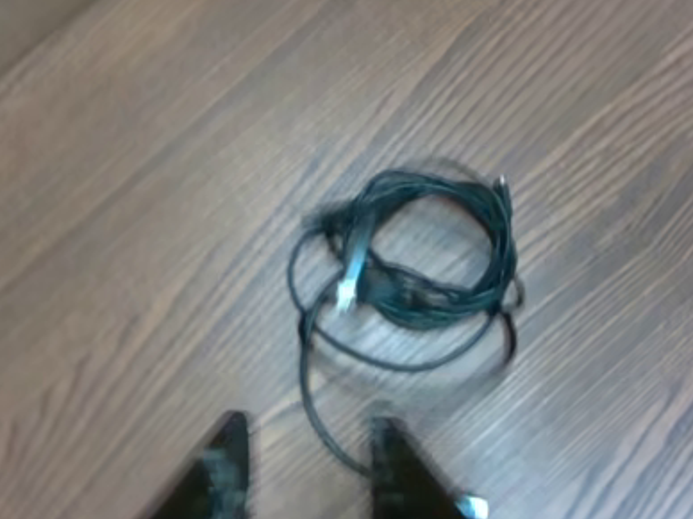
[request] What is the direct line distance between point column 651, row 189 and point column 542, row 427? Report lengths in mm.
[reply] Approximately 184 mm.
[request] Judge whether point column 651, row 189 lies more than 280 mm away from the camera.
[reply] Yes.
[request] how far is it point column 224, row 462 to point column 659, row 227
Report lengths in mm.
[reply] Approximately 411 mm.
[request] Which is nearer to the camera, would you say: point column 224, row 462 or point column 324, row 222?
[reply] Point column 224, row 462.
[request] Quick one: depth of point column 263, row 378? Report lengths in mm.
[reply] Approximately 407 mm.
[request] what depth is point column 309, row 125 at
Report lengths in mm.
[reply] Approximately 450 mm.
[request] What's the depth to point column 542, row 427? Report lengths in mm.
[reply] Approximately 386 mm.
